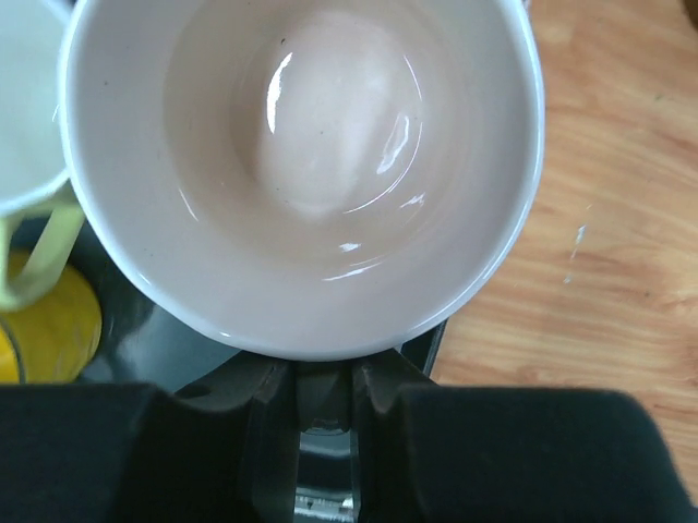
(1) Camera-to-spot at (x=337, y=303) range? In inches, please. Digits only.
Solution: 4.1
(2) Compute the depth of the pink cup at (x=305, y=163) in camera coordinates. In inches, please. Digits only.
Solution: 5.9
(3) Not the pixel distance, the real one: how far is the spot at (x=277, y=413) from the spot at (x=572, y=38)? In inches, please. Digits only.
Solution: 11.8
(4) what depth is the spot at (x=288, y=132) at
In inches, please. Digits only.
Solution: 5.8
